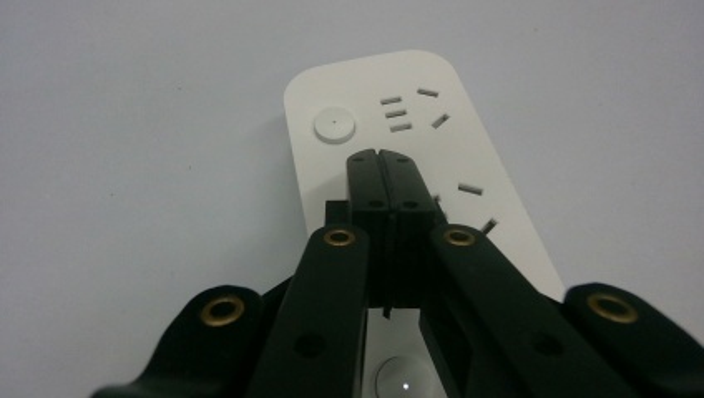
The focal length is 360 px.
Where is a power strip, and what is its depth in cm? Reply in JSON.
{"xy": [387, 101], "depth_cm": 13.3}
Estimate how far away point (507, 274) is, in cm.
6.6
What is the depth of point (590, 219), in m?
0.144
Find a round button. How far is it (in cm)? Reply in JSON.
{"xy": [332, 123], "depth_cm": 12.6}
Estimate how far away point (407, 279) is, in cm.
8.5
